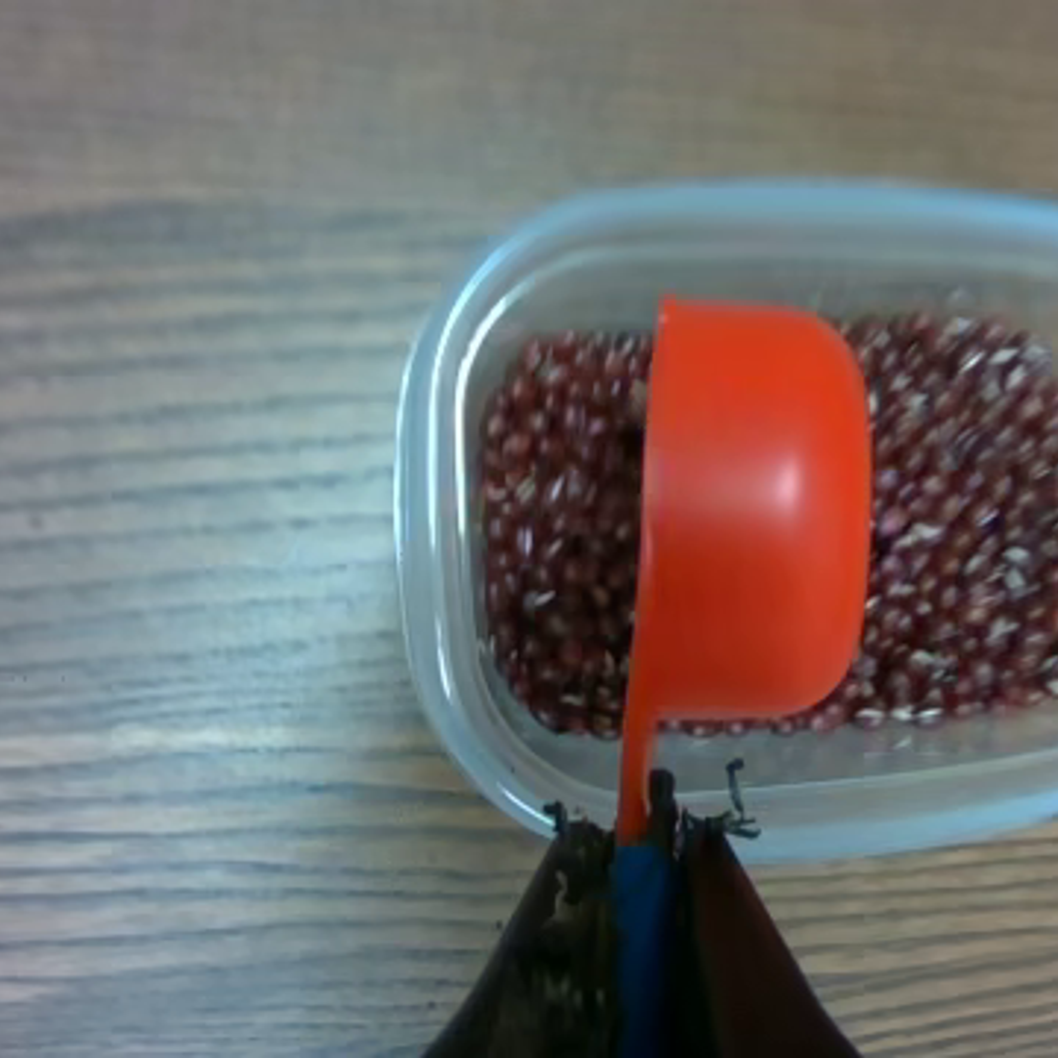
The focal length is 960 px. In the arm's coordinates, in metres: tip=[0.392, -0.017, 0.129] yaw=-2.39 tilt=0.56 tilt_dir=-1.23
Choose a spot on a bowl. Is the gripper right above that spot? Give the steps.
Bowl: pixel (830, 248)
Where the gripper would land: (547, 733)
Gap right in the image: about 0.047 m
Gap up in the image: about 0.093 m
Image right, in the arm's axes = (cos(yaw), sin(yaw)) = (cos(-2.39), sin(-2.39)) = (-0.731, -0.683)
Image up, in the arm's axes = (-sin(yaw), cos(yaw)) = (0.683, -0.731)
Move = gap right * image right + gap up * image up = 0.047 * (-0.731, -0.683) + 0.093 * (0.683, -0.731) = (0.029, -0.100) m
Goal = tip + move = (0.392, -0.017) + (0.029, -0.100) = (0.421, -0.117) m
Distance to move = sqrt(0.029^2 + (-0.100)^2) = 0.104 m
Lined up (within 0.02 m)? 0.104 >= 0.02, so no
